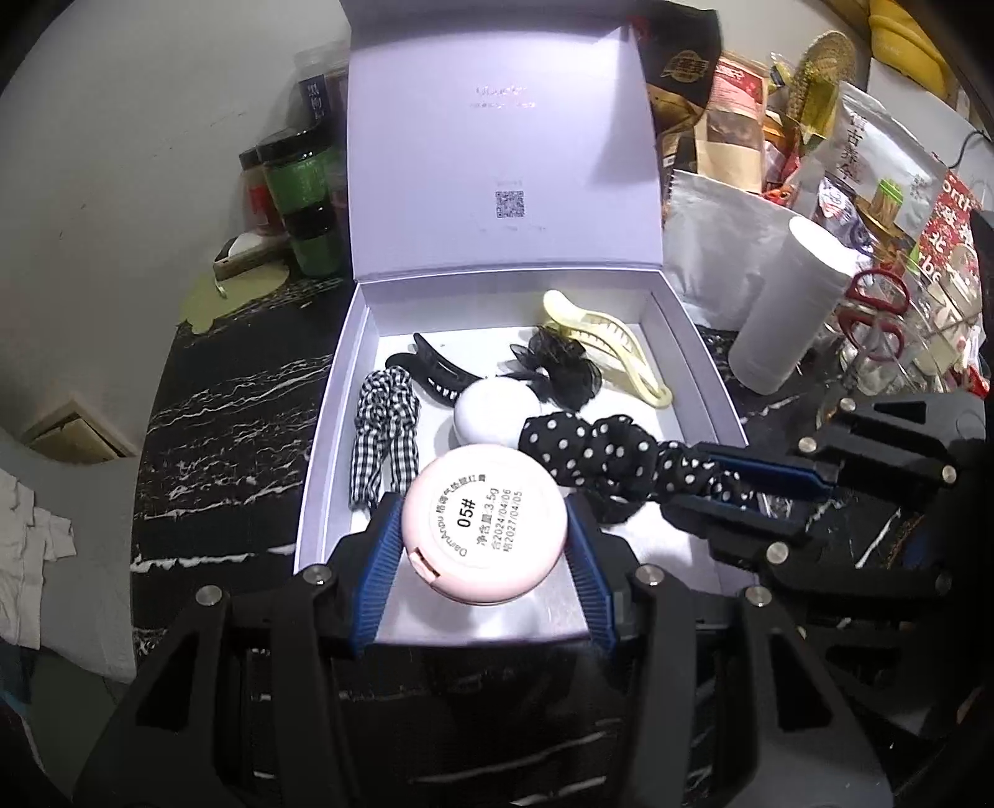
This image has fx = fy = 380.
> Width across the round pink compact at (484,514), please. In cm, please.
4.7 cm
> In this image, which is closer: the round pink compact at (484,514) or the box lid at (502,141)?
the round pink compact
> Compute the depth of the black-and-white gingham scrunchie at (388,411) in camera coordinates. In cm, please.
22.4 cm
